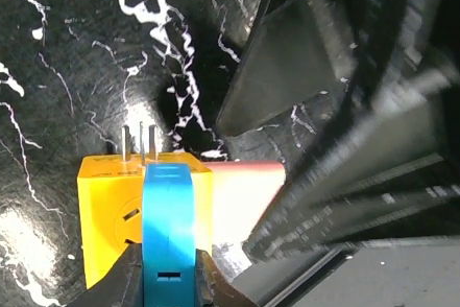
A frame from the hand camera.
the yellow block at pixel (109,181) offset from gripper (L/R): 1.1 inches to the left
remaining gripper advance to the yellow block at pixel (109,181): 1.4 inches
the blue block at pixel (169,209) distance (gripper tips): 1.3 inches
